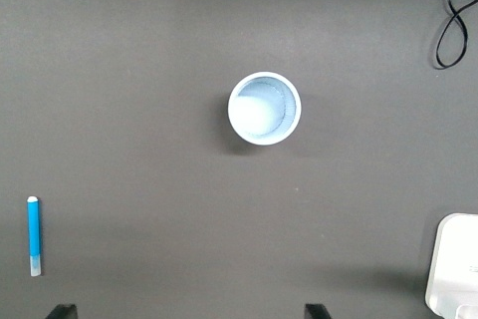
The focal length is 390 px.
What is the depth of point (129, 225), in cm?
62.4
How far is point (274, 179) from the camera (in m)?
0.599
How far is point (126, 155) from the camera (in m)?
0.602
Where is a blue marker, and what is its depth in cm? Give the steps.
Position in the image: (32, 202)
Endpoints: (32, 196), (35, 275)
Size in the image = sqrt((35 - 32)^2 + (275 - 196)^2) = 79 px
Physical size: about 13.5 cm
Depth = focal length * physical size / size in the image = 390 * 13.5 / 79 = 66.6 cm
